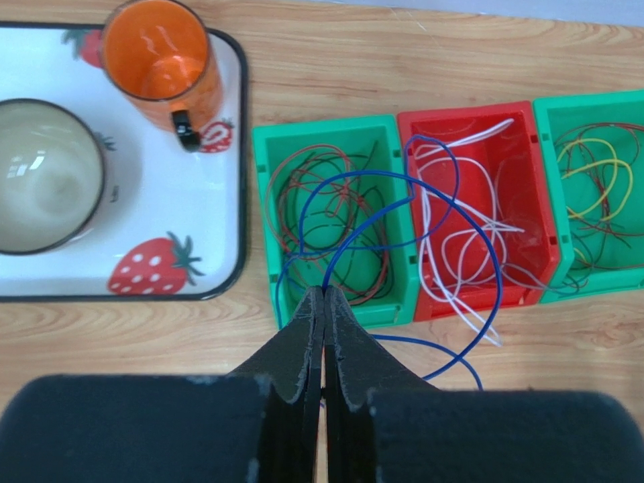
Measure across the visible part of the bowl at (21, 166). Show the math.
Real size: about 12.7 cm
Opposite edges: (20, 99), (20, 253)
Size in pixels = 253 - 99 = 154 px
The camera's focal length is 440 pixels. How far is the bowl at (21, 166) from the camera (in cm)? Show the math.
Distance from the camera = focal length * real size / size in pixels = 440 * 12.7 / 154 = 36.3 cm
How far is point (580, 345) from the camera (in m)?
0.435
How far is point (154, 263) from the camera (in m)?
0.410
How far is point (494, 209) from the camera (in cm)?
43.6
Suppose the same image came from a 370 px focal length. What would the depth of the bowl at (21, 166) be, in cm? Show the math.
Distance from the camera = focal length * real size / size in pixels = 370 * 12.7 / 154 = 30.5 cm
